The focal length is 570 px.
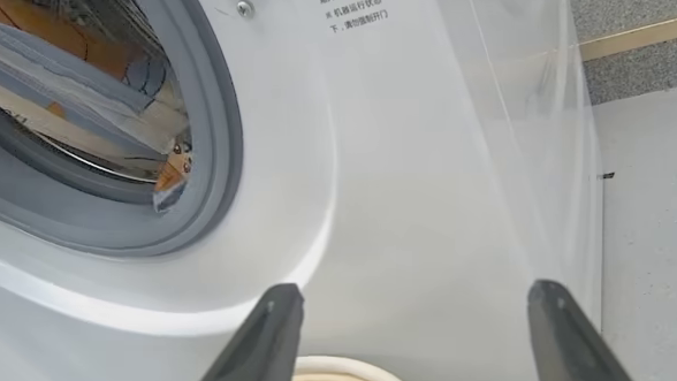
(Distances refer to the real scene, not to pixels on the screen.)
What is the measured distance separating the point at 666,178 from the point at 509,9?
1.611 ft

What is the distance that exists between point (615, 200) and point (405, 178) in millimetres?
517

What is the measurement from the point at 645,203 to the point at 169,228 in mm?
573

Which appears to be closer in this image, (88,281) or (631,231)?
(88,281)

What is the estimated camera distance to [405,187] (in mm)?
319

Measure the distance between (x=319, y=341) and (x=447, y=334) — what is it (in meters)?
0.109

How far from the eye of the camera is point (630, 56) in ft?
2.753

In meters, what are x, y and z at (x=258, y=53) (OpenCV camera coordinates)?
(-0.042, -0.073, 0.317)

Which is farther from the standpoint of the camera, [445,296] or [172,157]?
[172,157]

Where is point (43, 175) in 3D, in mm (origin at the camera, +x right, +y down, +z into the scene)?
(-253, -12, 527)

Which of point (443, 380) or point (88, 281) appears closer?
point (443, 380)

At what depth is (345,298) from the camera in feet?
1.329

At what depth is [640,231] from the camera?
65.8 cm

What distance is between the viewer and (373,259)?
36.9cm

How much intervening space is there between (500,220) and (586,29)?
0.681 metres

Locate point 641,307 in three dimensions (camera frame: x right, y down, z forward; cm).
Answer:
(32.8, 12.8, 57.7)

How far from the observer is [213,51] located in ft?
1.079

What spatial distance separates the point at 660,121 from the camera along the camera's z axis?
0.810 m

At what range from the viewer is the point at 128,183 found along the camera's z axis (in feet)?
1.708

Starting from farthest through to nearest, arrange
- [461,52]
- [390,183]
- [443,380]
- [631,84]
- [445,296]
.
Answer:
[631,84]
[443,380]
[445,296]
[390,183]
[461,52]

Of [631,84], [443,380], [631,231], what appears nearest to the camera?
[443,380]

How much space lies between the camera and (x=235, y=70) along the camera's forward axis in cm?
33.2

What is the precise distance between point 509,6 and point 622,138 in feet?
1.832
